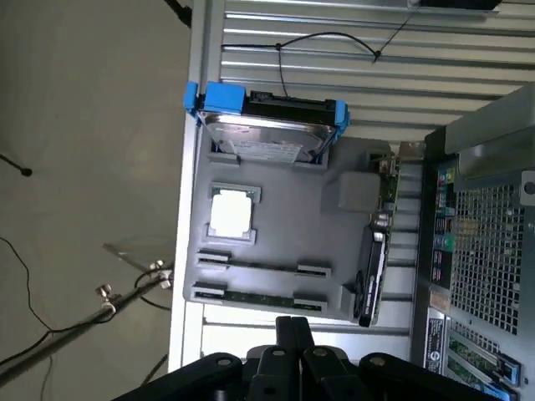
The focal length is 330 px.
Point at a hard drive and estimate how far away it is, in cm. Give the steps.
Location: (261, 125)
Edge pixels: (192, 115), (340, 136)
Apparent size = √((340 − 192)² + (136 − 115)²) = 149 px
Actual size ≈ 11.2 cm
Distance = focal length × actual size / apparent size = 330 × 11.2 / 149 = 24.8 cm
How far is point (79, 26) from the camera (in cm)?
127.0
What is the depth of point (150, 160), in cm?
124.2
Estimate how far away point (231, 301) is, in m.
0.348
